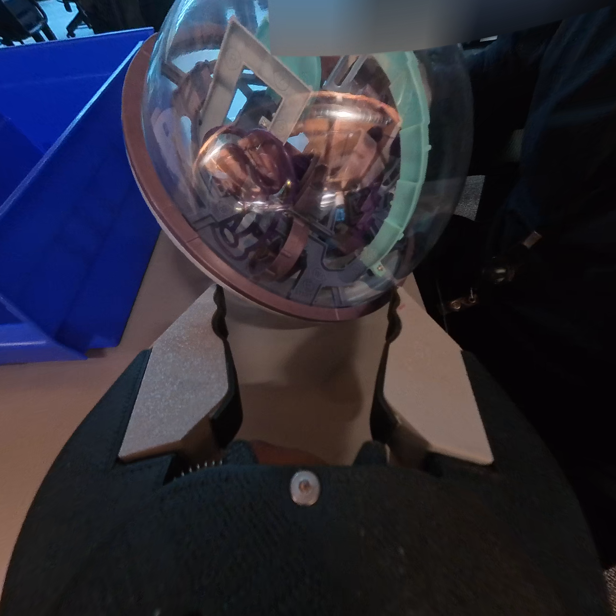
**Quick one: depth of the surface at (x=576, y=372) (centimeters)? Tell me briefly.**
20.9 cm.

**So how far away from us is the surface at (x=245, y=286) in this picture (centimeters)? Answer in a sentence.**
The depth is 9.8 cm.

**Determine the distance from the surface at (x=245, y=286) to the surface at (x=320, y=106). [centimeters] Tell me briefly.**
Estimated: 6.7 cm.

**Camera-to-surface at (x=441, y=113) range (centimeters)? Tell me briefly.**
Somewhere near 9.7 cm.

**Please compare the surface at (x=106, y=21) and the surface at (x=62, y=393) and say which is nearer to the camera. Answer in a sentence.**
It's the surface at (x=62, y=393).

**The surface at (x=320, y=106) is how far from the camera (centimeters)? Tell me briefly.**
Estimated at 8.7 cm.

